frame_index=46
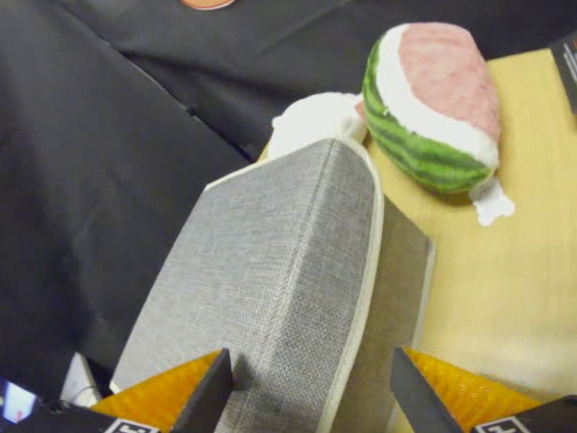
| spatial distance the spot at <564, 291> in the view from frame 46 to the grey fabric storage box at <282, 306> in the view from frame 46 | 226 mm |
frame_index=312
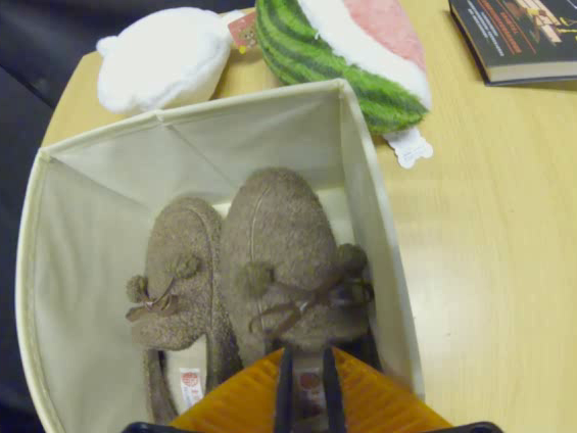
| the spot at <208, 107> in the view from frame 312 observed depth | 147 mm |
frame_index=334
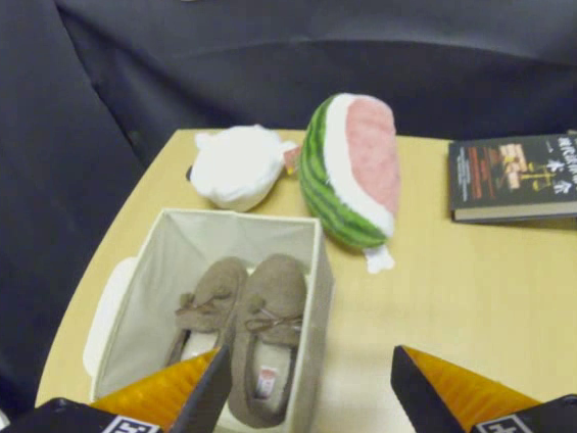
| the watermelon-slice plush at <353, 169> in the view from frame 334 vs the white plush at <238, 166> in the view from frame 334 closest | the watermelon-slice plush |
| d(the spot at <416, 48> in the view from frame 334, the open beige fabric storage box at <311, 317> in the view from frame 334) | 613 mm |
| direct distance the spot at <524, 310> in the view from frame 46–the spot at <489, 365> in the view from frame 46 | 58 mm |
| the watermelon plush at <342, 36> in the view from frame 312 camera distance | 206 mm |
